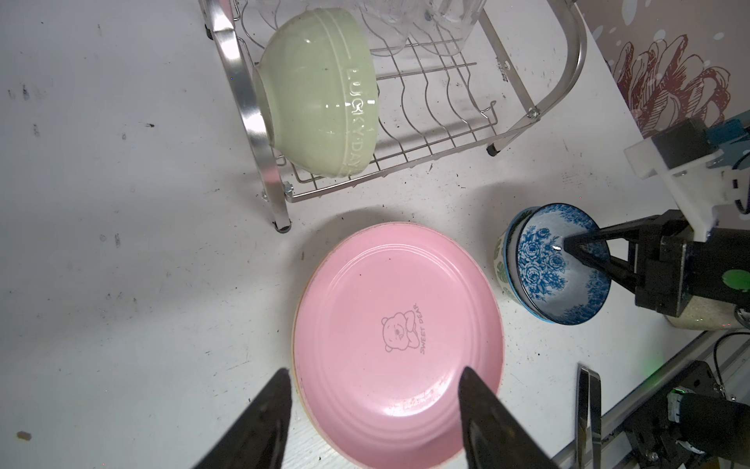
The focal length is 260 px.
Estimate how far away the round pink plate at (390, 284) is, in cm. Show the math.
Real span ~ 20.2 cm
Opposite edges: (292, 345), (504, 345)
Span in the image = 504 - 292 = 212 px
Depth = focal length * real span / span in the image = 260 * 20.2 / 212 = 24.8 cm
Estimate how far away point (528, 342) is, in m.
0.328
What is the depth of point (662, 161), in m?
0.225
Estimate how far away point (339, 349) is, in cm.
24.6
